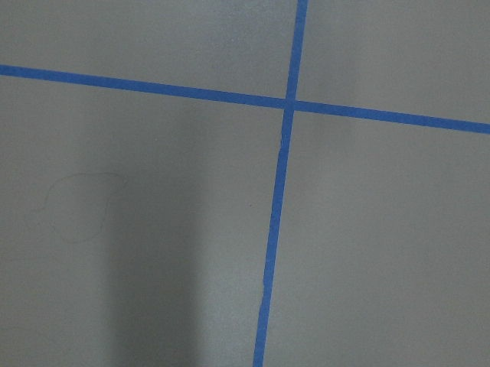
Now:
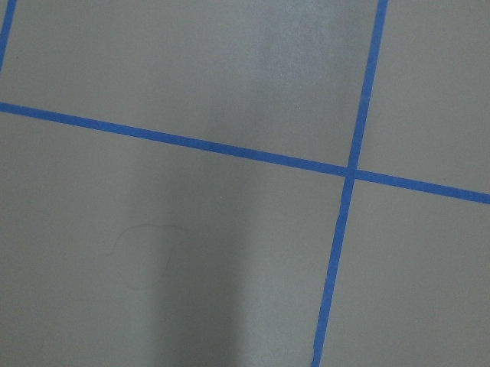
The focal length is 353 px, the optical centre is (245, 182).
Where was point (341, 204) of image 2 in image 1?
[282, 137]
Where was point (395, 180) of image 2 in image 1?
[335, 108]
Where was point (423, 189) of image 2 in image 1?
[362, 116]
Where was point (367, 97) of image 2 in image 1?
[302, 24]
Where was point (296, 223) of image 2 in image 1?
[238, 160]
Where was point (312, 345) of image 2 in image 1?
[262, 281]
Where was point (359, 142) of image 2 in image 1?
[296, 72]
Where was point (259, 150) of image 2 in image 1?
[193, 87]
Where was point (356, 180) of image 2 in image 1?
[295, 112]
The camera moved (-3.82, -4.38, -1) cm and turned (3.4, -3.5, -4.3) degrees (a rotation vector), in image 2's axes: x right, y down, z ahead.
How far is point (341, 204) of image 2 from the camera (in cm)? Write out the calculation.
In image 1: (282, 137)
Lens distortion: small
Corrected for the turn = (282, 137) rotated by (-3.4, 3.5, 4.3) degrees = (306, 162)
Disparity in y = 162 − 204 = -42 px
Pixels from centre = 162 − 182 = -20 px
Depth = (focal length × move down − pixels from centre × move ahead) / disparity = (353 × (-4.38) − (-20) × (-1)) / (-42) = (-1546.14 − 20) / (-42) = -1566.14 / (-42) = 37.3 cm
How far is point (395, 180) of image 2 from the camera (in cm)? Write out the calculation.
In image 1: (335, 108)
Lens distortion: small
Corrected for the turn = (335, 108) rotated by (-3.4, 3.5, 4.3) degrees = (362, 136)
Disparity in y = 136 − 180 = -44 px
Pixels from centre = 136 − 182 = -46 px
Depth = (focal length × move down − pixels from centre × move ahead) / disparity = (353 × (-4.38) − (-46) × (-1)) / (-44) = (-1546.14 − 46) / (-44) = -1592.14 / (-44) = 36.2 cm
